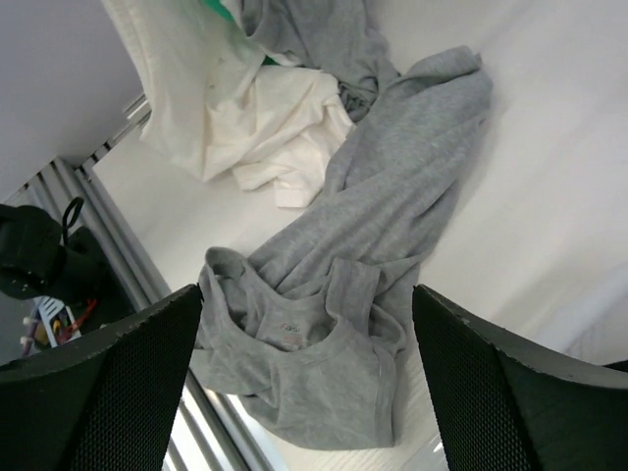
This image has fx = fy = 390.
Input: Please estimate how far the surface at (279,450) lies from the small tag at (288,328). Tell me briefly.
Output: About 11.3 cm.
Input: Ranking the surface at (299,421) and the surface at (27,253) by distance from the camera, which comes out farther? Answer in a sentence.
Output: I'd go with the surface at (27,253).
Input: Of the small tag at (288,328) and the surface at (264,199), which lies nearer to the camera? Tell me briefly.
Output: The small tag at (288,328), it seems.
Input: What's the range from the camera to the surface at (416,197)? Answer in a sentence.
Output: That's 37.2 cm.
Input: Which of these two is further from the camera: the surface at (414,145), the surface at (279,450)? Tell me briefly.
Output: Looks like the surface at (414,145).
